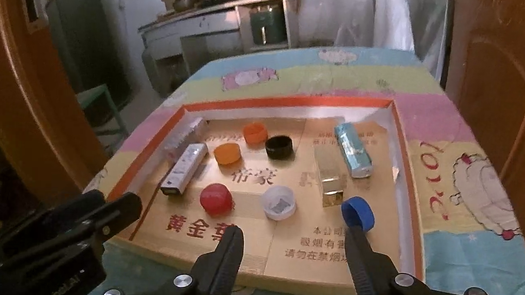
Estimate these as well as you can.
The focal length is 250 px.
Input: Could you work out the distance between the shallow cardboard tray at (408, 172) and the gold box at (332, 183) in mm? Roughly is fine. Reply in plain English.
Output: 67 mm or so.
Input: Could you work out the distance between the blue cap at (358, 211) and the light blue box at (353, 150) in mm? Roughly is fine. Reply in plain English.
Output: 87 mm or so.
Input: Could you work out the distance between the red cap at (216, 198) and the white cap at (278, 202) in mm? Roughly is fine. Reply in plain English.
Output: 59 mm or so.
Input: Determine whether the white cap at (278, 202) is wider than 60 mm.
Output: nope
